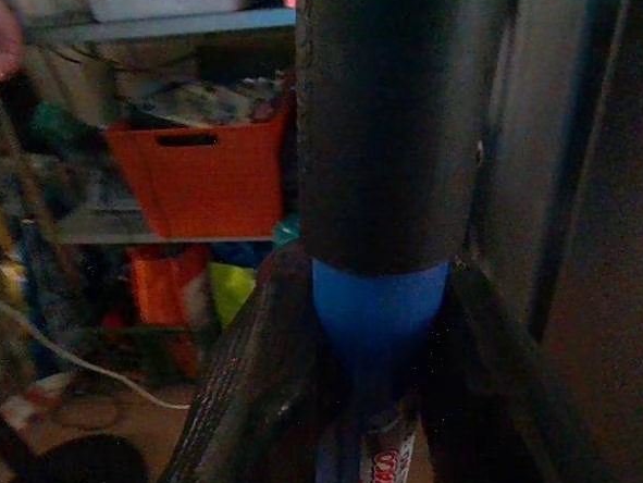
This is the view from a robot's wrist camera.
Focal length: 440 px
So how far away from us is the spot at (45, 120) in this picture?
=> 79.9 cm.
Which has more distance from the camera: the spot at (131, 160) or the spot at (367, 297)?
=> The spot at (131, 160).
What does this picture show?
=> A dim, blurry view of dark gripper jaws around a black and blue cylindrical object, with cluttered storage shelves behind.
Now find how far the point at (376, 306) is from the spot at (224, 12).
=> 64.8 cm.
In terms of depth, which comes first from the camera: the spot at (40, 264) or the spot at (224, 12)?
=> The spot at (224, 12).
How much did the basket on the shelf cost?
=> Can't tell from the photo.
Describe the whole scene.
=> A black cylinder with a blue lower part fills the middle of the view, between two dark gripper fingers. Behind it on the left are metal shelves with an orange basket and assorted clutter, and a pale cable runs across the lower left. The lighting is dim, and a tall greyish surface stands on the right.
